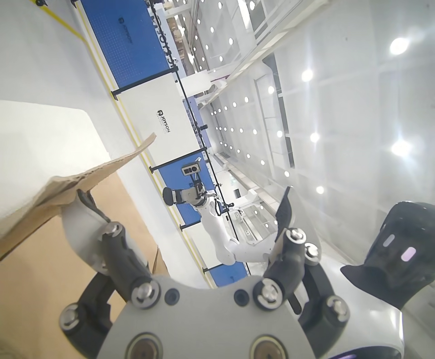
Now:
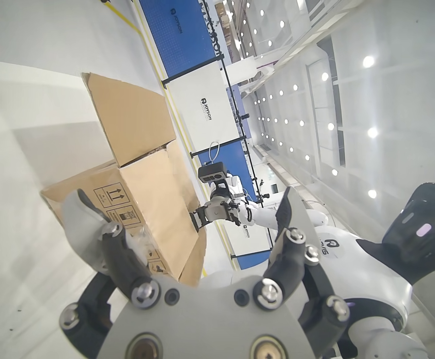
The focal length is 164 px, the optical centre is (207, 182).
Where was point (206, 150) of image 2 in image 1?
[166, 164]
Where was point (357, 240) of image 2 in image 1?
[336, 264]
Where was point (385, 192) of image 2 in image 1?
[331, 188]
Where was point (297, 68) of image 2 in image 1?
[246, 82]
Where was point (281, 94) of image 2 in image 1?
[235, 105]
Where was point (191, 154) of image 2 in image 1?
[151, 168]
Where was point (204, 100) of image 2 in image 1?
[160, 112]
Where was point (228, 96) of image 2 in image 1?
[185, 107]
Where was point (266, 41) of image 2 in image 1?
[217, 56]
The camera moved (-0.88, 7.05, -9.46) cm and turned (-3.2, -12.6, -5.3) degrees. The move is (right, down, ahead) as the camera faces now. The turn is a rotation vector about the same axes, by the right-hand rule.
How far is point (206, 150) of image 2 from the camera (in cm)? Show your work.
Match in image 1: (166, 164)
Lens distortion: small
Corrected for the turn = (166, 164) rotated by (3.2, 12.6, 5.3) degrees = (205, 153)
Disparity in y = 153 − 150 = 3 px, too small to triangulate
Depth ≈ 324.2 cm
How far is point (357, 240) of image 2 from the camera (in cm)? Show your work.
Match in image 1: (336, 264)
Lens distortion: too large to triangulate
Depth ≈ 43.8 cm
